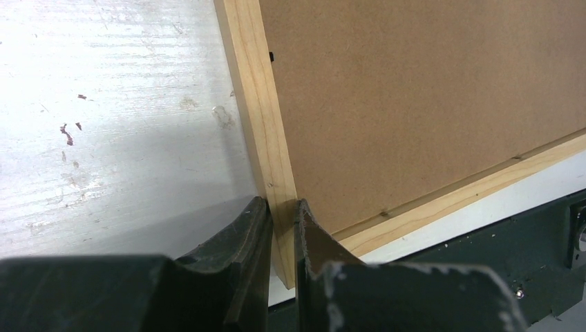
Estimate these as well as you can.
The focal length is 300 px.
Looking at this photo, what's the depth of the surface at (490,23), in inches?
Roughly 7.9 inches
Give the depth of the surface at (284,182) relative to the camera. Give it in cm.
Roughly 14.6 centimetres
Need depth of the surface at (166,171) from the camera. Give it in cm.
Roughly 13.5 centimetres
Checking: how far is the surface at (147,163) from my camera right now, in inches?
Roughly 5.2 inches
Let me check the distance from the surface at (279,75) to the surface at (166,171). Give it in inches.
Roughly 2.8 inches
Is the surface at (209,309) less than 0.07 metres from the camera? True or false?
True
